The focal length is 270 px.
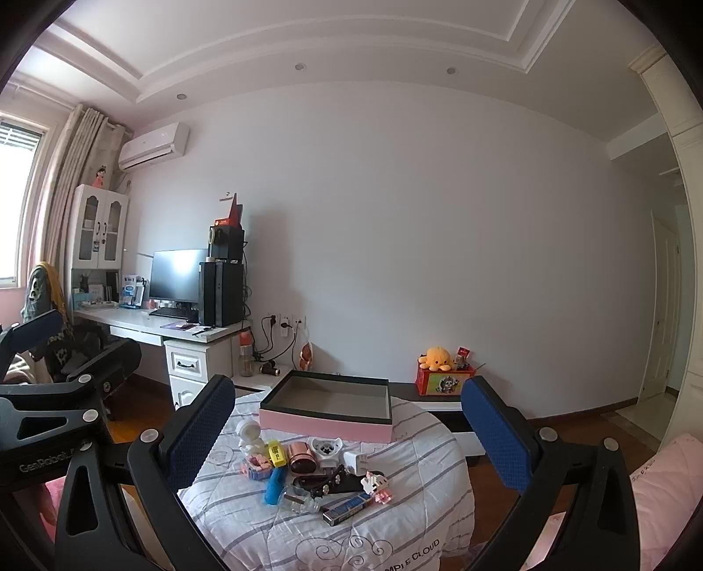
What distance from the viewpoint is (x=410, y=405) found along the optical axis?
675 millimetres

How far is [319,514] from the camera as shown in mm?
294

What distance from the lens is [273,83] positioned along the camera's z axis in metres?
1.577

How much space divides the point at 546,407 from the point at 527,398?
9.86 inches

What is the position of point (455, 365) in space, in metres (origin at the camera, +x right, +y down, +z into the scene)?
(0.651, 0.382, 1.487)

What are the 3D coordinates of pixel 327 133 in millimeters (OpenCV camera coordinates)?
(-126, -1168, 1631)

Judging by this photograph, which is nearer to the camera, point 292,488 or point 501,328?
point 292,488

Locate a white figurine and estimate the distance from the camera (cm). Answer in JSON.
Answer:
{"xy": [249, 435], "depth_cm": 42.7}

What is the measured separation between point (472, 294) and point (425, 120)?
4.160 feet

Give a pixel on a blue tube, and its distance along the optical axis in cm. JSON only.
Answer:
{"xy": [273, 483], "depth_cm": 33.6}

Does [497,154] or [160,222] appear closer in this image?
[497,154]

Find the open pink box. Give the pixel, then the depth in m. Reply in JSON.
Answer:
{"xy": [325, 424], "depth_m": 0.512}

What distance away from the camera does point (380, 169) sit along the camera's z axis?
1613mm

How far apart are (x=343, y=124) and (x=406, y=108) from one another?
0.487m

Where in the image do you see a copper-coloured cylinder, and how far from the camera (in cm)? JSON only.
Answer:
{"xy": [301, 457], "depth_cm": 38.6}

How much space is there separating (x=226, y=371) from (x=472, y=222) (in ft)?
5.808

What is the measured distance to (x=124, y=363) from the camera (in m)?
0.101

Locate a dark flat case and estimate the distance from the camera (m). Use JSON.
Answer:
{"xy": [352, 485], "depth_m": 0.359}

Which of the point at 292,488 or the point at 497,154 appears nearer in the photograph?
the point at 292,488

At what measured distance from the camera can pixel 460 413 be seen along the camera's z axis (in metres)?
1.282

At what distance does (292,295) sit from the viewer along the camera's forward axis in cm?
170.2

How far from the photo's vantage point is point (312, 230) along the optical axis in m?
1.671

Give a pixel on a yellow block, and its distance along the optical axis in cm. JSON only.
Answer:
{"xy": [276, 453], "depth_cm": 40.6}
